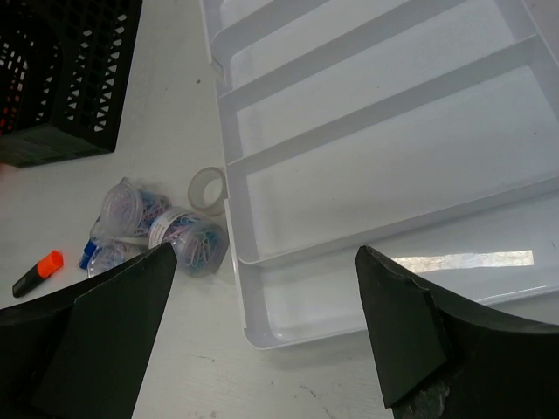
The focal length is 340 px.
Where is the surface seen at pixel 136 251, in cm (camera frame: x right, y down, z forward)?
(-15.9, 4.1, 37.9)

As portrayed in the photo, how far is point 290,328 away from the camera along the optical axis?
30.2 centimetres

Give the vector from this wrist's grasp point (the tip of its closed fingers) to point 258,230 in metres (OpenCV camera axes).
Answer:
(-0.014, -0.001, 0.187)

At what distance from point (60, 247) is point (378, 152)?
1.505 ft

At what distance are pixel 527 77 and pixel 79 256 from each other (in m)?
0.53

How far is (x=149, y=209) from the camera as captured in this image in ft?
1.25

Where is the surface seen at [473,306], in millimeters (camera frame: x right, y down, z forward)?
(47, 23, 83)

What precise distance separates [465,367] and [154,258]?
10.5cm

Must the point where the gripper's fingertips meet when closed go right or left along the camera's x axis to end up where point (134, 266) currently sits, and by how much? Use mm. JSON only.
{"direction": "left", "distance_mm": 42}

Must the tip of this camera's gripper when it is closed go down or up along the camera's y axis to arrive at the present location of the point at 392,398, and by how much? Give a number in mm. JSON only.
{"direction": "down", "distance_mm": 40}

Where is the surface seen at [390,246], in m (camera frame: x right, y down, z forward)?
(0.089, 0.026, 0.275)

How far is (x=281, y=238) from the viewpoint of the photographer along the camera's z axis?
32.3 centimetres

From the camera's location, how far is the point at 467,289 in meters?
0.24

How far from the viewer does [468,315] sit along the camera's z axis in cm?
7.5

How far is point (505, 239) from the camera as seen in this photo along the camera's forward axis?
0.785 ft

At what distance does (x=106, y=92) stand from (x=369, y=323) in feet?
1.62

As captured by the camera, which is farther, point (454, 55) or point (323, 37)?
point (323, 37)

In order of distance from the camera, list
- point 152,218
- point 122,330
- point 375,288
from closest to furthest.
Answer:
point 122,330 → point 375,288 → point 152,218

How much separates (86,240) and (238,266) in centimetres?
29.0

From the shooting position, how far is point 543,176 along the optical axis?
237mm

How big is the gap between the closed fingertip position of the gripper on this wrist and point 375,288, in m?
0.05

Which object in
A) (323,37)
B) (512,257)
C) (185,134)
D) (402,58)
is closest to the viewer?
(512,257)

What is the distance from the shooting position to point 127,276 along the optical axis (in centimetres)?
10.6

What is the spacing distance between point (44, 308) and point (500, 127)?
0.980 feet

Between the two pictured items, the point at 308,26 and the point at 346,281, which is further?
the point at 308,26

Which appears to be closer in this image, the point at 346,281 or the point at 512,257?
the point at 512,257

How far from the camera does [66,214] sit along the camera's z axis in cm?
50.1
